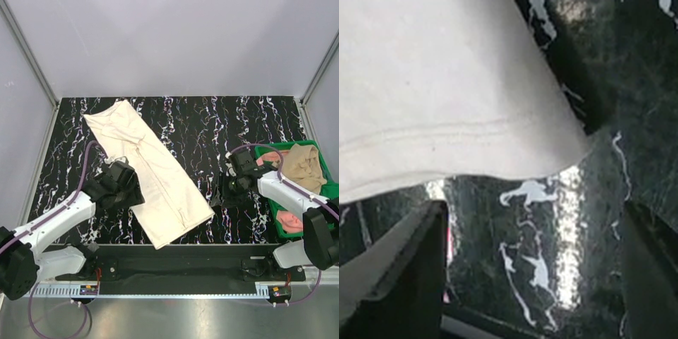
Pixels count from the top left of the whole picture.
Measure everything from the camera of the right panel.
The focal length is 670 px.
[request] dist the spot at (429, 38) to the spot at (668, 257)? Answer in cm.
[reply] 10.6cm.
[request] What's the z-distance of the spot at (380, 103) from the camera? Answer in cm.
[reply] 21.4cm.
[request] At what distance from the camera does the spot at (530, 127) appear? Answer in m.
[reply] 0.182m.
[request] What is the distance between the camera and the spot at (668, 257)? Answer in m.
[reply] 0.107m.
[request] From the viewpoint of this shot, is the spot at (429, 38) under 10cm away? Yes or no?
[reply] No.
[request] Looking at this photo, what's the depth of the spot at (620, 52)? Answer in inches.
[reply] 6.7in.
